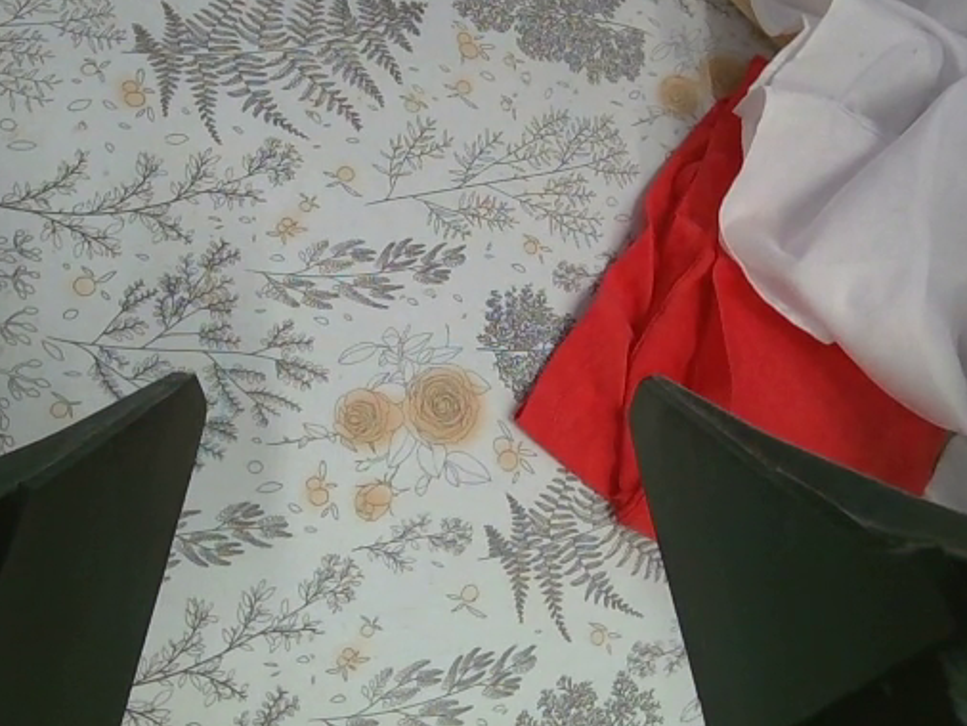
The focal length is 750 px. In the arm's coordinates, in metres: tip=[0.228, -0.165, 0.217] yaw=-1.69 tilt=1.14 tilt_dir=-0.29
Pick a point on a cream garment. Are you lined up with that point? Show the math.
Cream garment: at (880, 213)
Going straight down, the gripper lands at: (265, 437)
Gap right in the picture ≈ 0.328 m
Gap up in the picture ≈ 0.128 m
Picture right, in the arm's axes = (cos(yaw), sin(yaw)) = (cos(-1.69), sin(-1.69)) = (-0.119, -0.993)
Picture up, in the arm's axes = (-sin(yaw), cos(yaw)) = (0.993, -0.119)
Move = gap right · picture right + gap up · picture up = 0.328 · (-0.119, -0.993) + 0.128 · (0.993, -0.119) = (0.088, -0.341) m
Target = tip + move = (0.228, -0.165) + (0.088, -0.341) = (0.316, -0.506) m
Length of the move = √(0.088² + (-0.341)²) = 0.352 m
Lined up (within 0.02 m)? 0.352 ≥ 0.02, so no
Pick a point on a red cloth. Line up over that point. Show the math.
Red cloth: at (677, 312)
Going straight down, the gripper lands at: (265, 437)
Gap right in the picture ≈ 0.214 m
Gap up in the picture ≈ 0.070 m
Picture right, in the arm's axes = (cos(yaw), sin(yaw)) = (cos(-1.69), sin(-1.69)) = (-0.119, -0.993)
Picture up, in the arm's axes = (-sin(yaw), cos(yaw)) = (0.993, -0.119)
Move = gap right · picture right + gap up · picture up = 0.214 · (-0.119, -0.993) + 0.070 · (0.993, -0.119) = (0.044, -0.221) m
Target = tip + move = (0.228, -0.165) + (0.044, -0.221) = (0.272, -0.386) m
Length of the move = √(0.044² + (-0.221)²) = 0.225 m
Lined up before moving (within 0.02 m)? 0.225 ≥ 0.02, so no
